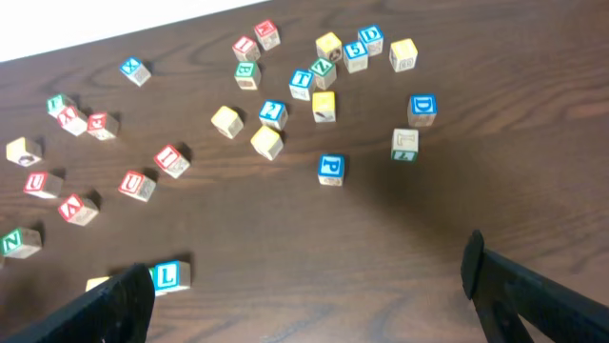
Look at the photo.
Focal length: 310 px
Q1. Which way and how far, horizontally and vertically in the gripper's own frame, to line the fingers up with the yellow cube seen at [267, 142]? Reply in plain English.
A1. The sideways and vertical offset from the gripper's axis to the yellow cube seen at [267, 142] is 0.048 m to the left and 0.067 m down.

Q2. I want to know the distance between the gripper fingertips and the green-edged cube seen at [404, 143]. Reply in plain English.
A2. Roughly 0.323 m.

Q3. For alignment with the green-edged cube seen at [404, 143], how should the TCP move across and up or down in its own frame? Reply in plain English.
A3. The gripper should go 0.126 m to the right and 0.058 m down.

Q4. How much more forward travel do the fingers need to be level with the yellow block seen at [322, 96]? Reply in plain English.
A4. 0.362 m or so.

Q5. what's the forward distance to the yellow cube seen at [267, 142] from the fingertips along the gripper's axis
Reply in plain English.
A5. Something like 0.321 m.

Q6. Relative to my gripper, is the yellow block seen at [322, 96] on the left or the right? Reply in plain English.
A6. Right for the yellow block seen at [322, 96].

